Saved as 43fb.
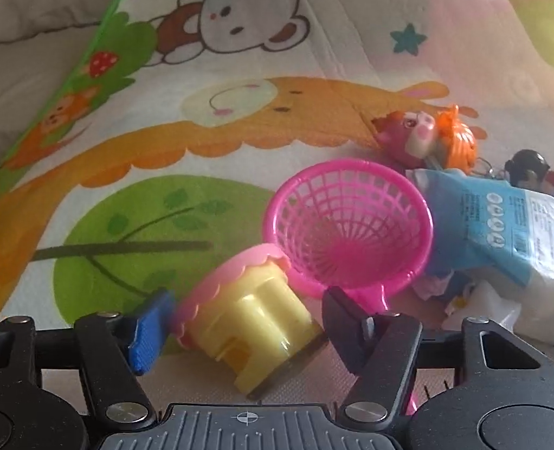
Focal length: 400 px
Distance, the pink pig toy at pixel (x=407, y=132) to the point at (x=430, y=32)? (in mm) 256 millimetres.
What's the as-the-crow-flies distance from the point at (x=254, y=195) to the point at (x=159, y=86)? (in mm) 280 millimetres.
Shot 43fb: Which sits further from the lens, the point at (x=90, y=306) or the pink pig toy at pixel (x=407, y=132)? The pink pig toy at pixel (x=407, y=132).
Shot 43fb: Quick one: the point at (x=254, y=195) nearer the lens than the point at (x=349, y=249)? Nope.
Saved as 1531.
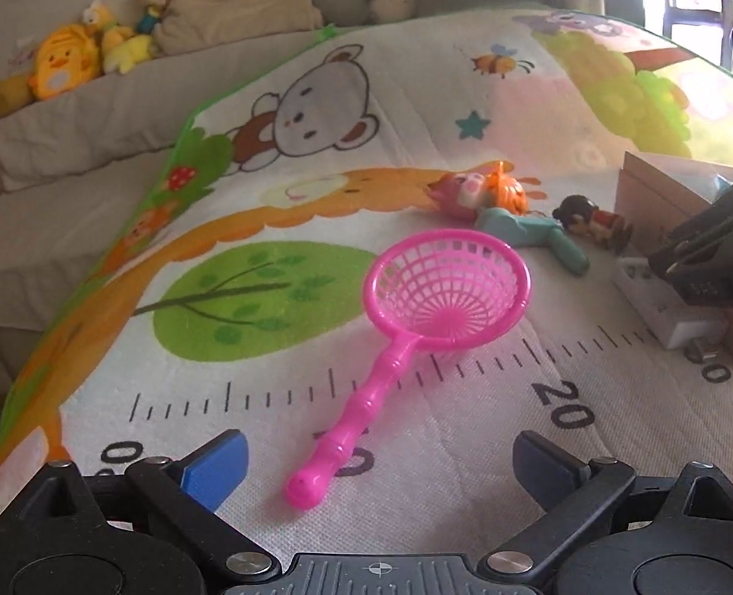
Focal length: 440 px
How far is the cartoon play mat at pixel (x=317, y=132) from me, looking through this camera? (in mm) 630 millimetres.
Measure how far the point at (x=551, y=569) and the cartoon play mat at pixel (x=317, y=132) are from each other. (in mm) 650 millimetres.
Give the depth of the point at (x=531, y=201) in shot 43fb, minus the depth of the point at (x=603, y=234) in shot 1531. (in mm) -117 millimetres.
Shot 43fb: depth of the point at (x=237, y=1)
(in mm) 538 millimetres.
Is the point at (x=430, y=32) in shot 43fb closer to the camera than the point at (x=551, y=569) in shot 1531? Nope.
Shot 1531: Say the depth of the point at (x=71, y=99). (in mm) 1041 millimetres.
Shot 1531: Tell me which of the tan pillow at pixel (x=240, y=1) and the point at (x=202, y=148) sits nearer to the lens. The point at (x=202, y=148).
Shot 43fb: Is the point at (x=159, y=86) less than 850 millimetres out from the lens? Yep.
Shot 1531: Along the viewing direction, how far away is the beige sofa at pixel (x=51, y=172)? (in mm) 1123 millimetres.
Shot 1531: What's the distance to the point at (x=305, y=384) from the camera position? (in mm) 204 millimetres.
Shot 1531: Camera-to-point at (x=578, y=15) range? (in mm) 544 millimetres.
